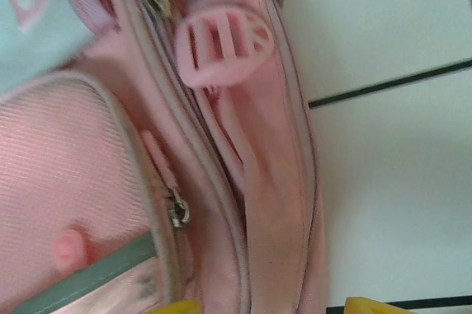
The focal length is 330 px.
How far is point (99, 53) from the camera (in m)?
0.147
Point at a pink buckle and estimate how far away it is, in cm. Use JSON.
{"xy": [224, 42], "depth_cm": 13.2}
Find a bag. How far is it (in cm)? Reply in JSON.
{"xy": [160, 180], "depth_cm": 13.1}
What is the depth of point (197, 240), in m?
0.134
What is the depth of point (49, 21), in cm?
14.1
